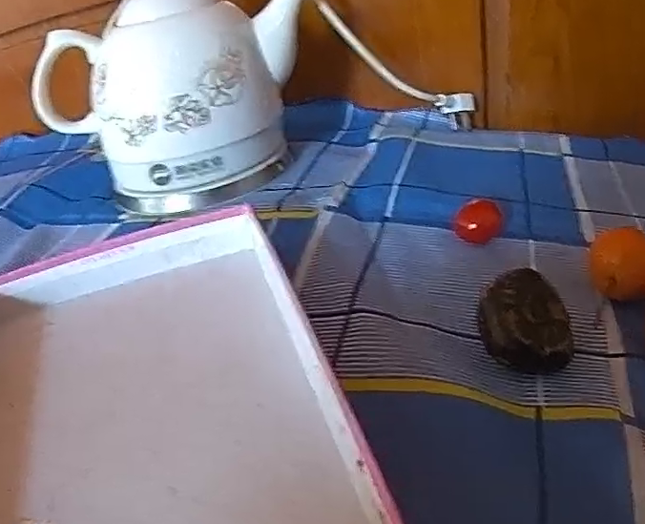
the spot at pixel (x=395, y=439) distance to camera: 0.22 m
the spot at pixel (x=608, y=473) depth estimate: 0.19 m
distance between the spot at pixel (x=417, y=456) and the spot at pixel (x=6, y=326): 0.26 m
